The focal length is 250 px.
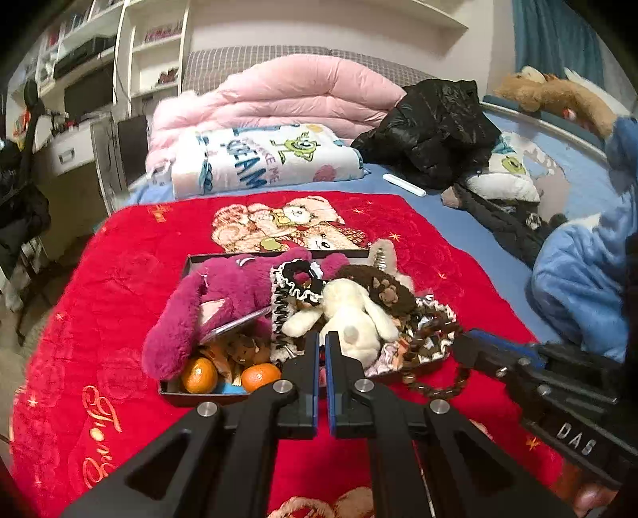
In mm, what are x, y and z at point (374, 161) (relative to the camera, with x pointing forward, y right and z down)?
(895, 220, -452)

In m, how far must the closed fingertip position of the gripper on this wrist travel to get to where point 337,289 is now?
0.134

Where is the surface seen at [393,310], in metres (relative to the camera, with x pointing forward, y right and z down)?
(0.261, 0.082, 0.042)

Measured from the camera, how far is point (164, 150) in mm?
751

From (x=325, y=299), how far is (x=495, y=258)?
1.698 ft

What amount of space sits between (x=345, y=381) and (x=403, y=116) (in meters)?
0.909

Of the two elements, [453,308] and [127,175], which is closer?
[453,308]

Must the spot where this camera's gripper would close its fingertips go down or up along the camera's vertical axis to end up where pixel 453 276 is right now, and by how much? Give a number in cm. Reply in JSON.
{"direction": "up", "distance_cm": 2.9}

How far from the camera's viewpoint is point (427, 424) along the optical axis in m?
0.062

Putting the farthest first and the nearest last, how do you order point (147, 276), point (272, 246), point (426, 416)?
point (272, 246) → point (147, 276) → point (426, 416)

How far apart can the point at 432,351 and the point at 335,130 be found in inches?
38.72

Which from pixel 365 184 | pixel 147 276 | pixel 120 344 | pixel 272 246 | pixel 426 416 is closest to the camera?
pixel 426 416

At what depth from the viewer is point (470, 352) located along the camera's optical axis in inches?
4.72

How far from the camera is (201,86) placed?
0.797m

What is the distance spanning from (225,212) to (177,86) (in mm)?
1051

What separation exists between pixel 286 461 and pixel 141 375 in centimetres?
18.5

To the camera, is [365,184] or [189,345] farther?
[365,184]

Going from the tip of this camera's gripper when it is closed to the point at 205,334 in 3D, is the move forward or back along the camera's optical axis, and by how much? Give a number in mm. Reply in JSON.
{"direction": "forward", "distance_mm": 84}

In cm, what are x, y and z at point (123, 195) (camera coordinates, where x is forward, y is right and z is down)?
(84.1, -93.9, -37.2)

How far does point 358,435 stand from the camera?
0.219 feet

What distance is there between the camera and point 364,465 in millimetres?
174

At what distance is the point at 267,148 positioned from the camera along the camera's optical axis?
650 mm

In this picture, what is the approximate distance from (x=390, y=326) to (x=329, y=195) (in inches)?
17.70

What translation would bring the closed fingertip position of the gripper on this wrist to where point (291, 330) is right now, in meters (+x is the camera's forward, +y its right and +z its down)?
(0.109, -0.028, 0.022)

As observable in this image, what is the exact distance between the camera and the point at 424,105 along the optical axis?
0.714 meters

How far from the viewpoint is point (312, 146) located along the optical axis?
0.702m
